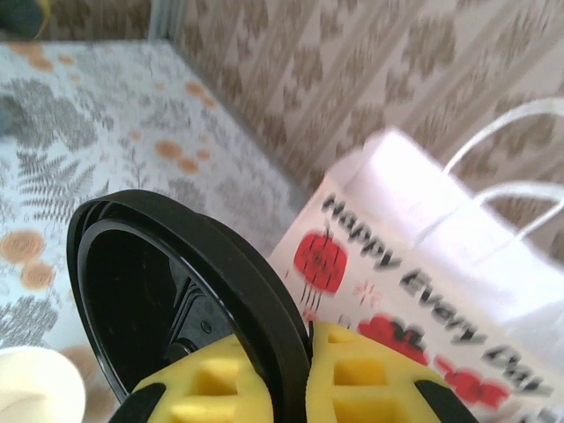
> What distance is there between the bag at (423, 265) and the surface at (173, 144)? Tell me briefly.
It's about 447 mm.
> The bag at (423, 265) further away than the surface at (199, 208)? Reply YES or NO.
NO
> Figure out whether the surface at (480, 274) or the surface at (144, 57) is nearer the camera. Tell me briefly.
the surface at (480, 274)
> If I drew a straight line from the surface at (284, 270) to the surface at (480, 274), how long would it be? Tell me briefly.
184 mm
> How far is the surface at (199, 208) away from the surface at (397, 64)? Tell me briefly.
approx 336 mm
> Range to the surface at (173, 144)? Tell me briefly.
Maybe 550 mm.
